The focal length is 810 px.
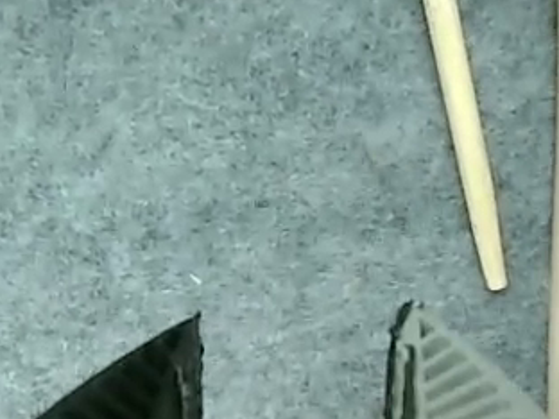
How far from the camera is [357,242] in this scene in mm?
162

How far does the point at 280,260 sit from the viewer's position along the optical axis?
0.536 ft

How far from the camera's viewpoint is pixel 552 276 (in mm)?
166

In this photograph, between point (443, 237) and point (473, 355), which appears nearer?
point (473, 355)

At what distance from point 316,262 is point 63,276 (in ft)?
0.169

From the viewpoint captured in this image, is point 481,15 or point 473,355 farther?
point 481,15

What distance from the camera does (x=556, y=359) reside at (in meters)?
0.170

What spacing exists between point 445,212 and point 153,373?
2.82 inches

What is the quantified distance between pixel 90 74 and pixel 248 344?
0.209 feet

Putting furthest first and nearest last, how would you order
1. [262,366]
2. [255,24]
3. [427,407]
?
1. [262,366]
2. [255,24]
3. [427,407]

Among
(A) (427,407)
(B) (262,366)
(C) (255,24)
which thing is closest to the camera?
(A) (427,407)

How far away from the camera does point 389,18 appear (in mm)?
149

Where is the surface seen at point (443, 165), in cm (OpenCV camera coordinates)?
(3.2, -0.8, 15.8)

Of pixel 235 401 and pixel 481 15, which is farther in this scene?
pixel 235 401

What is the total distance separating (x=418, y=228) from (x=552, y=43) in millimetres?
42

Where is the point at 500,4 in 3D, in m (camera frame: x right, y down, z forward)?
(0.040, -0.037, 0.149)

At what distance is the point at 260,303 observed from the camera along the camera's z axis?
0.546ft

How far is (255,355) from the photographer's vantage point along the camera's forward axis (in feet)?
0.559

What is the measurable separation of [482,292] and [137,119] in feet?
0.254

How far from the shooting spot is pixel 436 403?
0.347 ft

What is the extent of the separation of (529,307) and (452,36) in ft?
0.193

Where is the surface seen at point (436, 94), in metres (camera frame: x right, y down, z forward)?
(0.029, -0.022, 0.153)

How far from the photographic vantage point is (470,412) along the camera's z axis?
0.103 m
